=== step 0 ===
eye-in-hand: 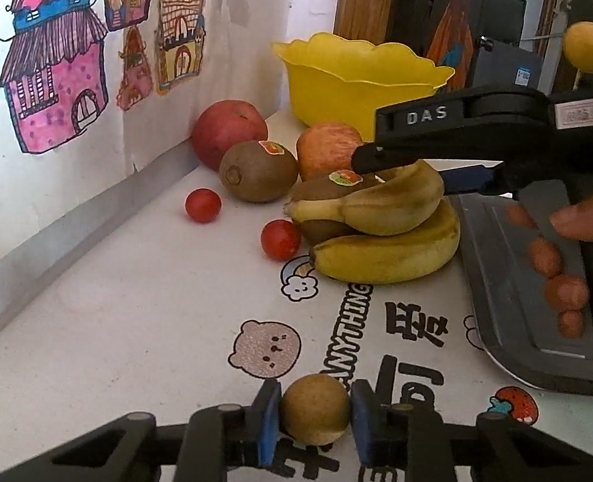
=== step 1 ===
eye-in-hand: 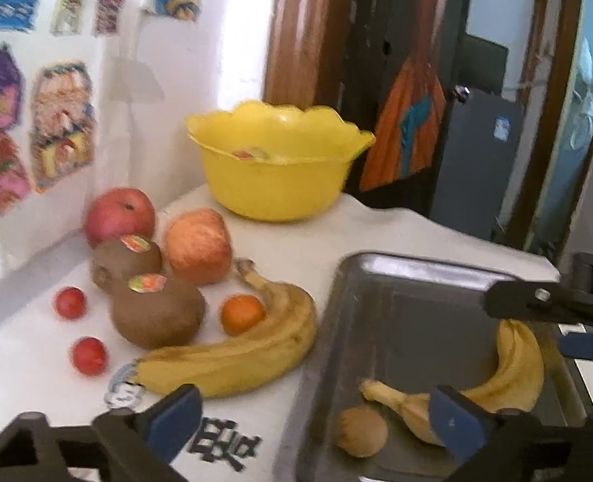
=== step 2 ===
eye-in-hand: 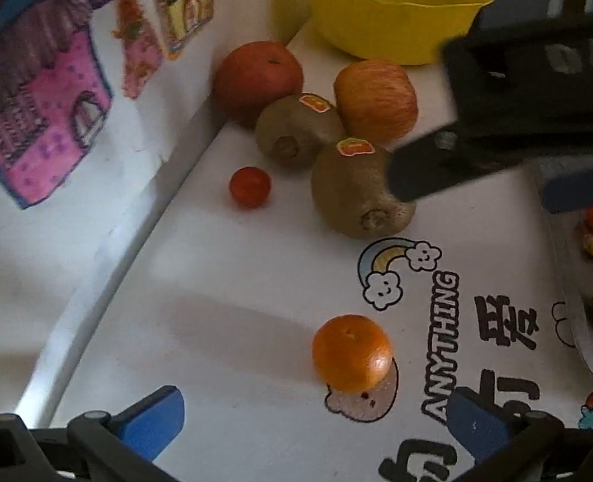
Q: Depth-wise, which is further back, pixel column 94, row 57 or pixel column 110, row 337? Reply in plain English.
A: Pixel column 110, row 337 lies farther out.
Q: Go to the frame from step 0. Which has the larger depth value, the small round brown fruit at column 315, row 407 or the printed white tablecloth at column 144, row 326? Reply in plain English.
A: The printed white tablecloth is further away.
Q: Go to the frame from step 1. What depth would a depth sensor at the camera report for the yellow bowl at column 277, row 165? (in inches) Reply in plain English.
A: Its depth is about 16.2 inches.
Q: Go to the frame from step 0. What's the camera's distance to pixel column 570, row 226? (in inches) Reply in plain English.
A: Close to 6.0 inches.
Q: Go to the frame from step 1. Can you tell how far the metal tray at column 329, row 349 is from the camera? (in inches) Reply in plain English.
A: 10.8 inches from the camera.
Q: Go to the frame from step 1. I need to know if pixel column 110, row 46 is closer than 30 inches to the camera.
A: yes
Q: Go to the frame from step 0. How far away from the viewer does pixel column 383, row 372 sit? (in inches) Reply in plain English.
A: About 7.5 inches.
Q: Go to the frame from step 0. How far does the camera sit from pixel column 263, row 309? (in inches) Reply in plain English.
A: About 8.7 inches.
